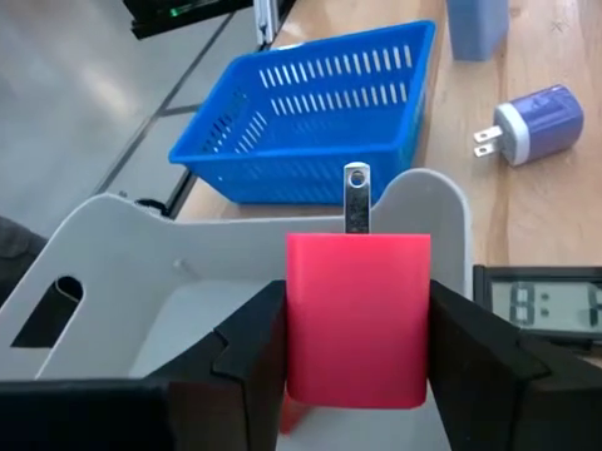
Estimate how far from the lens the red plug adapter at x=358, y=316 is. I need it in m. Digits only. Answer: 0.088
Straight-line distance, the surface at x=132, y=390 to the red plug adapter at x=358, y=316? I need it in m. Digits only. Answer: 0.060
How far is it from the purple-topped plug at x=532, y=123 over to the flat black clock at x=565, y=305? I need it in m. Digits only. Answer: 0.094
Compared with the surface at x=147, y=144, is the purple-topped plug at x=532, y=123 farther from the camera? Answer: No.
